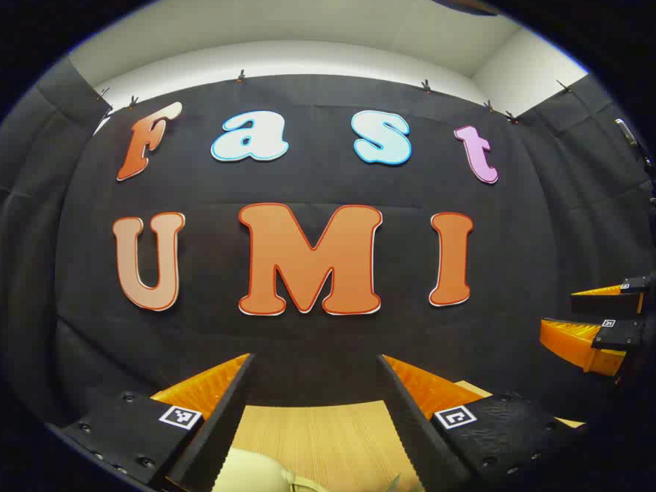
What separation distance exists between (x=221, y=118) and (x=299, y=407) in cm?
102.6

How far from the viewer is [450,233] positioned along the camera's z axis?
57.9 centimetres

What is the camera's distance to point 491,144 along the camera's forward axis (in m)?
0.603

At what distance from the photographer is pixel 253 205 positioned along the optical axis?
1.802 ft

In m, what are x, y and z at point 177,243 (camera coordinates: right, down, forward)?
(-0.390, -0.012, 0.528)

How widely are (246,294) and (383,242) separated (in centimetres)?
37.1

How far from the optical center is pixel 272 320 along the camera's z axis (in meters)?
0.558

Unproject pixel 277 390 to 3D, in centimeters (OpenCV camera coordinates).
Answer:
(-14.0, 47.4, 55.4)

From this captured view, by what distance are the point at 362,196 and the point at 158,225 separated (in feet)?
1.791

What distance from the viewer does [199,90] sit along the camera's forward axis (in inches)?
21.71

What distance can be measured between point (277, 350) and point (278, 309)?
137 millimetres

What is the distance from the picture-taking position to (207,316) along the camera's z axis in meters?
0.537

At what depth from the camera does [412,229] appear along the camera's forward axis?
1.937ft

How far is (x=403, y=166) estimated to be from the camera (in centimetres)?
59.0

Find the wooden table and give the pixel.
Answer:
(324, 436)
